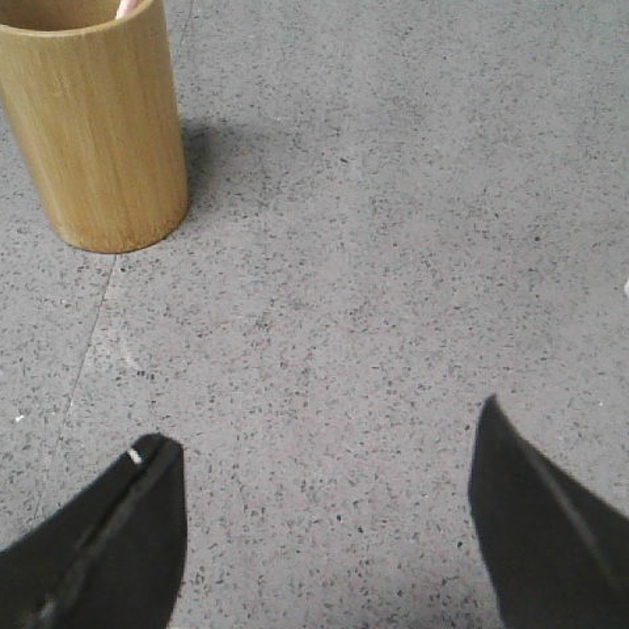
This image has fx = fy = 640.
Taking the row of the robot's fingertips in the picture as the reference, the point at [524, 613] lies below it.
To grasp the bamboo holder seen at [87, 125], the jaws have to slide left.
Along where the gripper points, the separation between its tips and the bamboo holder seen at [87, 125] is 19.6 cm.
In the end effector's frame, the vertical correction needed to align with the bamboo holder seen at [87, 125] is 4.2 cm up.
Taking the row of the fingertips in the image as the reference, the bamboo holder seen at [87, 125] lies above it.
